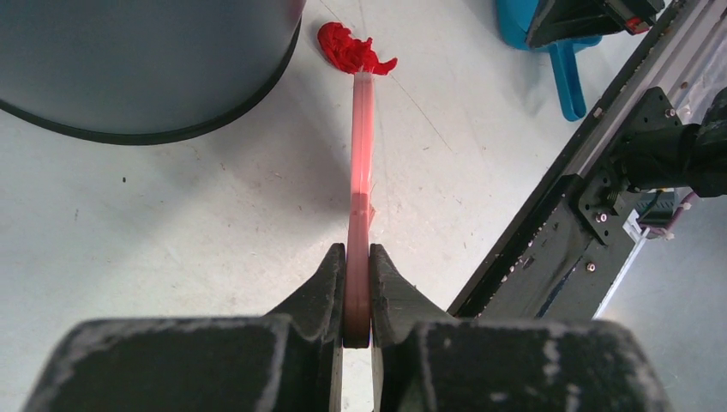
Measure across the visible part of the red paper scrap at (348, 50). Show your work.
True size: about 6.2 cm
Edges: (317, 35), (390, 71)
Size in pixels = sqrt((390 - 317)^2 + (71 - 35)^2) = 81 px
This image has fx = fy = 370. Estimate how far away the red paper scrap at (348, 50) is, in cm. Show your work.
Distance = focal length * true size / size in pixels = 370 * 6.2 / 81 = 28.3 cm
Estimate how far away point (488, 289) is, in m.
0.350
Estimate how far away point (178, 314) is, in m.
0.251
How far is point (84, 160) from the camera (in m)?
0.232
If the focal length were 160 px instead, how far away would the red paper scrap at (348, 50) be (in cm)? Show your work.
Distance = focal length * true size / size in pixels = 160 * 6.2 / 81 = 12.2 cm
